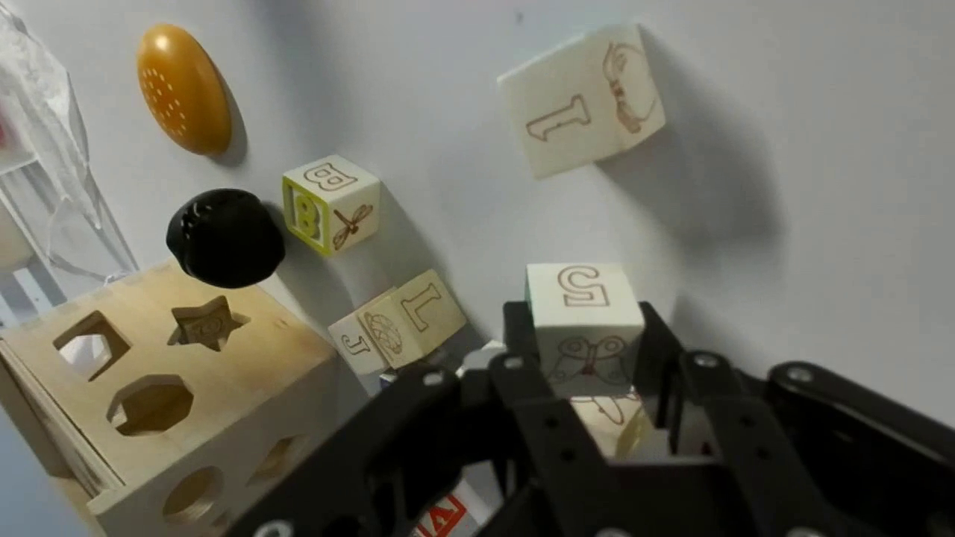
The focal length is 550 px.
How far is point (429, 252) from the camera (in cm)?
25.0
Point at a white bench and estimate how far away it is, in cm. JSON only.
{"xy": [844, 150], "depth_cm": 13.5}
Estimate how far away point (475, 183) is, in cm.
21.4
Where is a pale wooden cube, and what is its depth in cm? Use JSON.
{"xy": [586, 301], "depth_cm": 15.8}
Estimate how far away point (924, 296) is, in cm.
13.9
